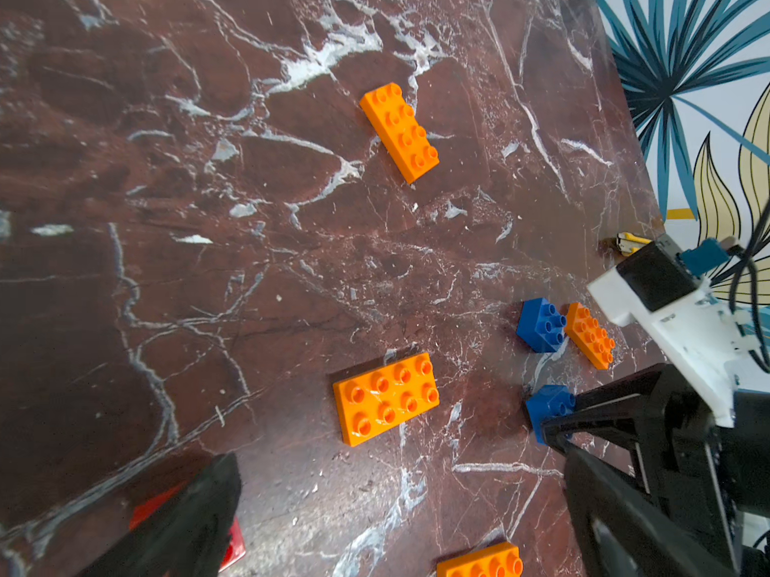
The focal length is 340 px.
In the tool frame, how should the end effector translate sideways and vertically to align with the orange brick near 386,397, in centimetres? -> left by 0.8; down by 5.9
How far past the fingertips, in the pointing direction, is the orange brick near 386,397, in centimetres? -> 8.2
